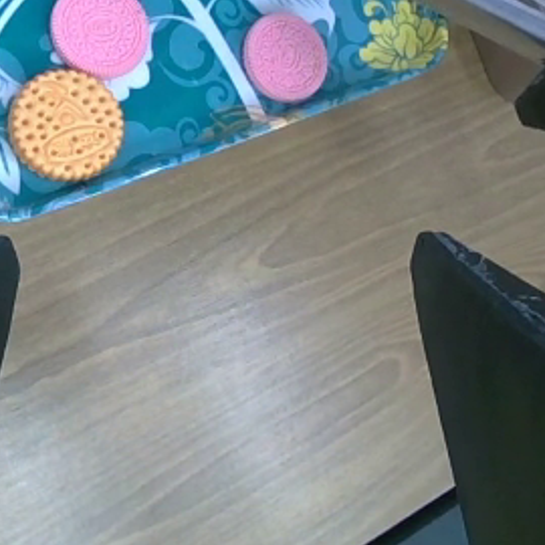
Q1. Would moving the cookies rightward in the camera view bring it horizontally closer to the pink cookie at (285, 55)?
A1. Yes

Q2. Would a robot be mistaken if it reported that the pink cookie at (285, 55) appears right of the cookies in the camera image?
A2. No

Q3. If you slide a sheet of paper up over the printed photo from its bottom edge, which of the orange patterned cookie at (65, 126) or the cookies gets hidden first?
A3. The orange patterned cookie

Q4. Suppose you tipped the photo onto its side so its top edge faced right. Which of the orange patterned cookie at (65, 126) or the cookies would sit nearer the right edge?
A4. The cookies

